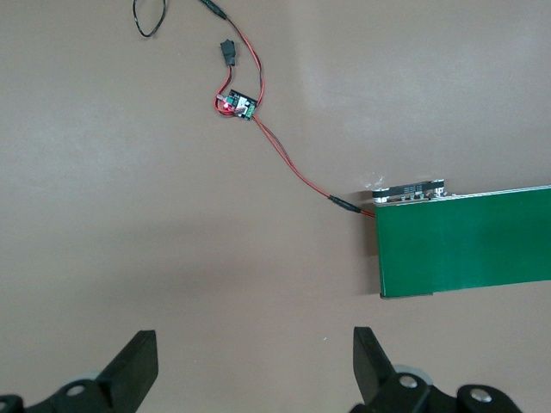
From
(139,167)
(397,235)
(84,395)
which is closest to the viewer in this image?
(84,395)

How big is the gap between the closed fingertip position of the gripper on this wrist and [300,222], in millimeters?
430

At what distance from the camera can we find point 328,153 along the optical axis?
0.569 metres

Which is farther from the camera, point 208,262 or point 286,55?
point 208,262

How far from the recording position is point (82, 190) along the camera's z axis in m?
0.591

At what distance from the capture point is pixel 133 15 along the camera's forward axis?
1.773 feet

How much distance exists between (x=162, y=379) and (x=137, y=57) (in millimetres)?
595

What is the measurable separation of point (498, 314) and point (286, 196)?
44.7 cm

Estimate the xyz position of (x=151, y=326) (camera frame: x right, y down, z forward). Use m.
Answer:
(-0.239, 0.221, 0.629)

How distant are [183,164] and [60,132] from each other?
0.727 feet

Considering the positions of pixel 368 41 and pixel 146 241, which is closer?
pixel 368 41

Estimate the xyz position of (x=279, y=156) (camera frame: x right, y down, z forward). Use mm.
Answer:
(2, -93, 571)

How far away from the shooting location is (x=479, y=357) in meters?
0.622

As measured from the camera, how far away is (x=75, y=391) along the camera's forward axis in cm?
10.1

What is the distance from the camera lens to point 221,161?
1.890ft

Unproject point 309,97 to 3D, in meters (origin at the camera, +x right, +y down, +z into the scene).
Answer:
(0.052, -0.188, 0.555)

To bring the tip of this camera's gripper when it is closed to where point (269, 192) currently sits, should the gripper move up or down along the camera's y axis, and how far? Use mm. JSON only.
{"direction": "up", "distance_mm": 94}

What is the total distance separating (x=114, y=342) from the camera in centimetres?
63.8

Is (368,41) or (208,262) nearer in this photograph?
(368,41)

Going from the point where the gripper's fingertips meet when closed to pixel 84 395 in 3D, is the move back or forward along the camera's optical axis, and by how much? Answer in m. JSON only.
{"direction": "back", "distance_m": 0.064}

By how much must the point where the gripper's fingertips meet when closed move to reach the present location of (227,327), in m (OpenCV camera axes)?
(-0.085, 0.158, 0.461)

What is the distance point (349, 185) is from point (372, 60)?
0.207 m

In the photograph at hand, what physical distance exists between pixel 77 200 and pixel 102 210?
1.81 inches

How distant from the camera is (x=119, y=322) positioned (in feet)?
2.067

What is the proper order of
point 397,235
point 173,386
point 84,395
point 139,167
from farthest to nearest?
point 173,386 > point 139,167 > point 397,235 > point 84,395

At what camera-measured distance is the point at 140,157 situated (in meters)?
0.579

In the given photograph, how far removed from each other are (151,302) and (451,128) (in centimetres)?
61.5
